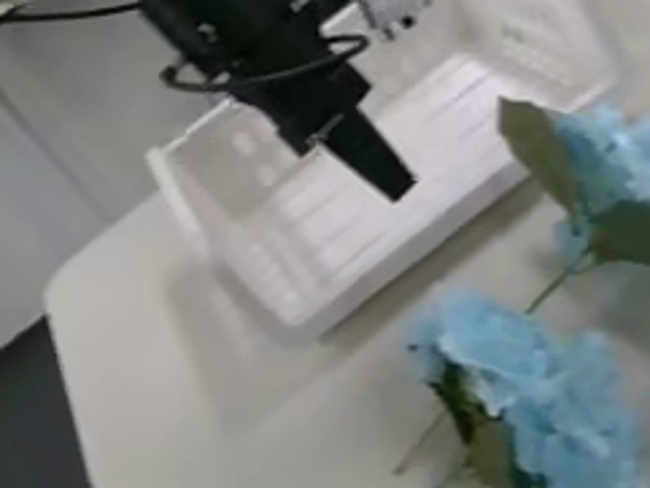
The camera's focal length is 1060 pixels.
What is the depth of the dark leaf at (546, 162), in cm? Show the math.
Physical span: about 8.7 cm
Endpoints: (509, 100), (573, 206)
Apparent span = sqrt((573 - 509)^2 + (206 - 100)^2) = 124 px
Depth = focal length * physical span / apparent span = 1060 * 8.7 / 124 = 74.4 cm
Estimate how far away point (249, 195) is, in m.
1.042
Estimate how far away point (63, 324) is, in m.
1.106
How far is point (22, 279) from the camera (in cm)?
266.4
